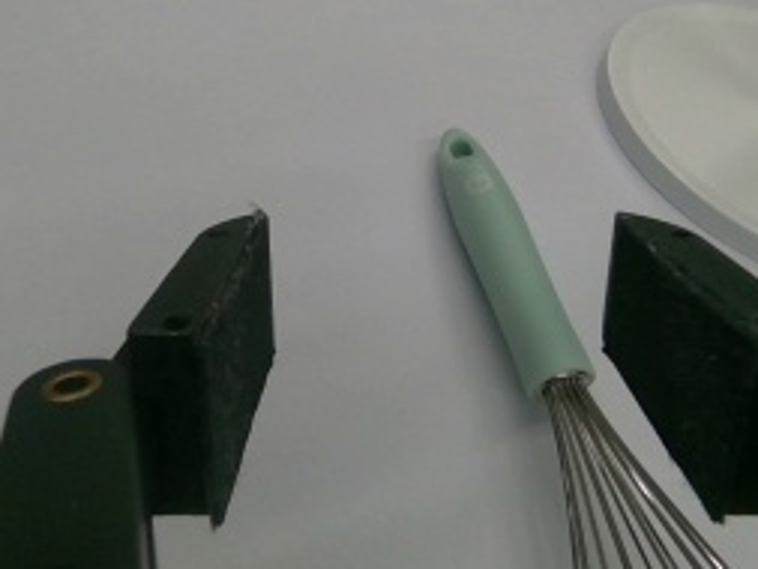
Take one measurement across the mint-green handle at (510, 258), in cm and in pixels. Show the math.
Actual span ~ 2.2 cm
Endpoints: (478, 273), (535, 247)
Apparent span = sqrt((535 - 478)**2 + (273 - 247)**2) = 63 px
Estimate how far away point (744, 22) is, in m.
0.398
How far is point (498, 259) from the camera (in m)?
0.226
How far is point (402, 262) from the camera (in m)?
0.247
